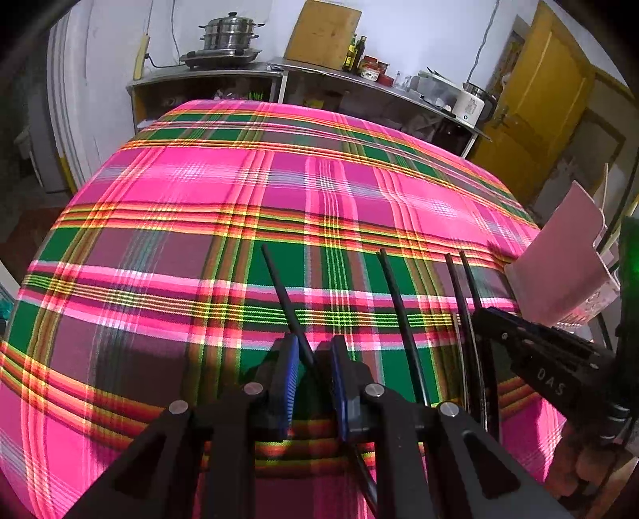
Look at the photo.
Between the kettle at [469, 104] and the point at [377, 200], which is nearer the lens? point at [377, 200]
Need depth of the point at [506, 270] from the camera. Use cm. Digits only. 22.1
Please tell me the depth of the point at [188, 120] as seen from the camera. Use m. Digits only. 0.269
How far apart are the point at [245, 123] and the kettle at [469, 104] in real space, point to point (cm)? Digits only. 119.9
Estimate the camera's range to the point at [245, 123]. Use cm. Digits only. 28.2
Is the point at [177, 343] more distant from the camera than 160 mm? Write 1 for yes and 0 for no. 0
